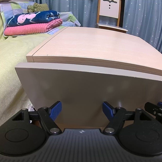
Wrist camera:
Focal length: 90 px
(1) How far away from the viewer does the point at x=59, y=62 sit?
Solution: 16 centimetres.
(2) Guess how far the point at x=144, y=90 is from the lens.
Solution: 13 centimetres.
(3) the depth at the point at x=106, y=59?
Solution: 15 centimetres.
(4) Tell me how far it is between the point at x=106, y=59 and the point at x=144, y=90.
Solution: 8 centimetres.
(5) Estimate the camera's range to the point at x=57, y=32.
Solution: 29 centimetres.
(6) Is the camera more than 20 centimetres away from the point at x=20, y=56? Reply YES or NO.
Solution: YES.
